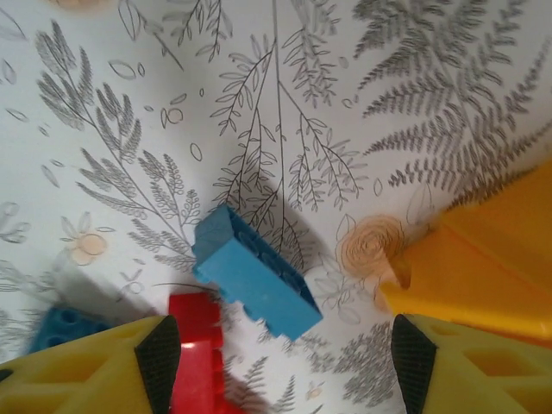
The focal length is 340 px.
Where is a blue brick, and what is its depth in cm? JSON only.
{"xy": [254, 276], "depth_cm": 13.5}
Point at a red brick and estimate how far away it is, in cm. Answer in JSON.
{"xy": [197, 354], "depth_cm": 14.5}
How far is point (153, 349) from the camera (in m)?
0.077
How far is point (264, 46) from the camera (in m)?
0.129
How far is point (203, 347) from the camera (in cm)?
14.5
